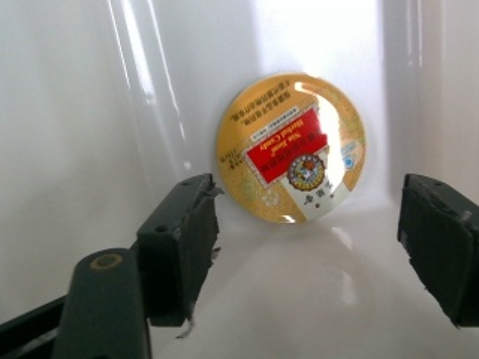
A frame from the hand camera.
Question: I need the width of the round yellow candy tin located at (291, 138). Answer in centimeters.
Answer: Probably around 6.6 cm.

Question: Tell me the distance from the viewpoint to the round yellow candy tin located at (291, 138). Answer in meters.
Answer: Its depth is about 0.145 m.

